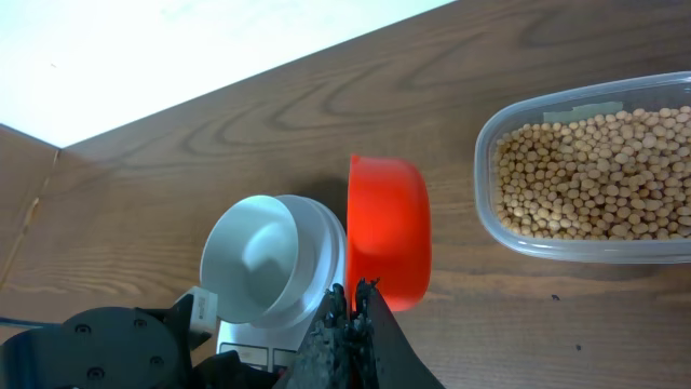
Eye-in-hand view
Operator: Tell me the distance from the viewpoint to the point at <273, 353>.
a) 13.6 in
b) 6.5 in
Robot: a
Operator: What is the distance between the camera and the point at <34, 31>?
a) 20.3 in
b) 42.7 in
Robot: a
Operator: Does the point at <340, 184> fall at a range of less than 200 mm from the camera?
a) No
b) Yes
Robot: a
